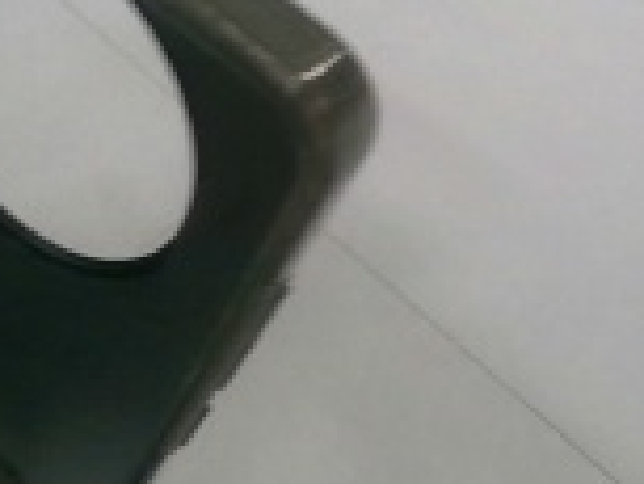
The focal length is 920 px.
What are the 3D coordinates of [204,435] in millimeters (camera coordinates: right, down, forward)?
(-34, 55, 261)

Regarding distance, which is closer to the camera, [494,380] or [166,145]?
[494,380]

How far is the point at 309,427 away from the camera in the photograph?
25.7 centimetres

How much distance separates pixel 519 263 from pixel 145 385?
6.27 inches

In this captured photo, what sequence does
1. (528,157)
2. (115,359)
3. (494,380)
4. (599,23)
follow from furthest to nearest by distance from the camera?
1. (599,23)
2. (528,157)
3. (494,380)
4. (115,359)

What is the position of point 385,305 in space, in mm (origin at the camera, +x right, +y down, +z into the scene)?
(19, 19, 277)

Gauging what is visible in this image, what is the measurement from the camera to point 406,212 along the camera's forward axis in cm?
29.8

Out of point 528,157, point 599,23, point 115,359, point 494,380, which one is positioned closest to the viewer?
point 115,359

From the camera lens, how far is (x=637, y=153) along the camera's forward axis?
295 mm

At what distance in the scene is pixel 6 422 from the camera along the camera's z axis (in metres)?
0.17

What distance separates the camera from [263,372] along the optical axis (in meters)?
0.27

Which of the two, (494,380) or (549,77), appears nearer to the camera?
(494,380)

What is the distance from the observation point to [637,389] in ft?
0.81

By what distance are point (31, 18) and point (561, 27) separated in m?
0.23

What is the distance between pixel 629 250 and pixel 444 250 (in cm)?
5.5

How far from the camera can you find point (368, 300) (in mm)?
280

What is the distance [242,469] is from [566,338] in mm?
98

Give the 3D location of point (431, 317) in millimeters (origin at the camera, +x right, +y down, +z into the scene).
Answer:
(32, 22, 271)

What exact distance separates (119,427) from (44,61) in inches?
10.44

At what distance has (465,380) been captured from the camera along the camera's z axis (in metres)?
0.26

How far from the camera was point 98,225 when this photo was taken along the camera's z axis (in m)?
0.32

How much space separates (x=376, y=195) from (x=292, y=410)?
0.08 metres

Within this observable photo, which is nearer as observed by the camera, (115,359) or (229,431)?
(115,359)
